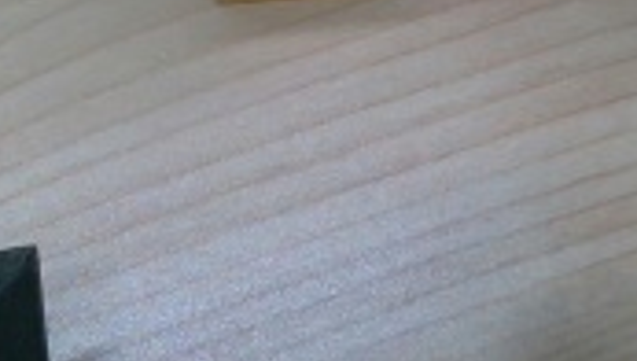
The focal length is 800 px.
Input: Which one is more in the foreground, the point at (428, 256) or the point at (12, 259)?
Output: point at (12, 259)
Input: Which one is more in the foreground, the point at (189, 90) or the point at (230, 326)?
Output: point at (230, 326)
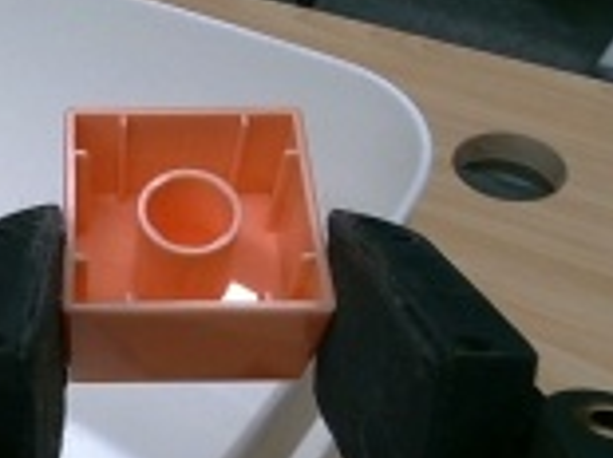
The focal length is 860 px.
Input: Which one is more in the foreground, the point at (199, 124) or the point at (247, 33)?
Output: point at (199, 124)
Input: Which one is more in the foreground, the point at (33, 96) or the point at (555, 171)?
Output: point at (33, 96)
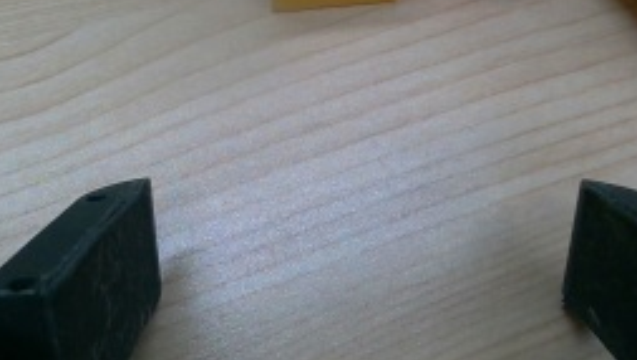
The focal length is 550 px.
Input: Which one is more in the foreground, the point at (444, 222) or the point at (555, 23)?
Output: point at (444, 222)
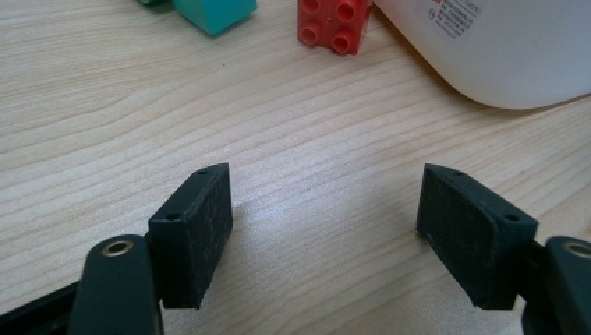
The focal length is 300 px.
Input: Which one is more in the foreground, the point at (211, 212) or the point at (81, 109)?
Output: point at (211, 212)
